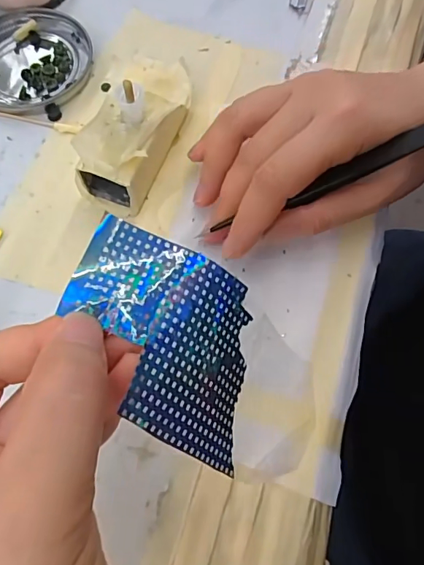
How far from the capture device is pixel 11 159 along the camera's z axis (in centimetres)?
26.4

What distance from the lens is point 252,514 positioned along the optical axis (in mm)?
202

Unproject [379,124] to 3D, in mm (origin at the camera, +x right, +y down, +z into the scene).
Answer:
(71, -68, 196)

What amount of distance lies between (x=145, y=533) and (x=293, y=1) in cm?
32.4

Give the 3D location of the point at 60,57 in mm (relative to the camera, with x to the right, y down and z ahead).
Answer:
(-96, -144, 285)

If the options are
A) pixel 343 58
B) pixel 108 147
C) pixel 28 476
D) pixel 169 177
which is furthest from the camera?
pixel 343 58

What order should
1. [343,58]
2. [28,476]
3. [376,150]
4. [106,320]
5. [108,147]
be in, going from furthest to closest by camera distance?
[343,58] → [108,147] → [376,150] → [106,320] → [28,476]

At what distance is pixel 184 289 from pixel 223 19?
0.234 metres

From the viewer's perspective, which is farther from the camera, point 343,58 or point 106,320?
point 343,58

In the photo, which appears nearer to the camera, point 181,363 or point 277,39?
point 181,363

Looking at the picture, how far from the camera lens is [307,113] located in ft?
0.668

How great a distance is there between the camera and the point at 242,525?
0.200 metres

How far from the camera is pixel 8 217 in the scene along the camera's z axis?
251 mm

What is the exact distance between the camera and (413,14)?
309 mm

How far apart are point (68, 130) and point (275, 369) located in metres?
0.179

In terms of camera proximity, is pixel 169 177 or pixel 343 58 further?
pixel 343 58

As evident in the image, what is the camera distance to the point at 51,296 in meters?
0.237

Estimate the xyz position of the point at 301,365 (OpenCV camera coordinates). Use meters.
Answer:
(0.043, 0.039, 0.231)

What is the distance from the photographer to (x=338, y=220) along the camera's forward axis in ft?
0.738

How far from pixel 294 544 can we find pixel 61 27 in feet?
1.055

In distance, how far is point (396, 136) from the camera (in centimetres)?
20.1

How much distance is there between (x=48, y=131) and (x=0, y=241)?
0.073 m
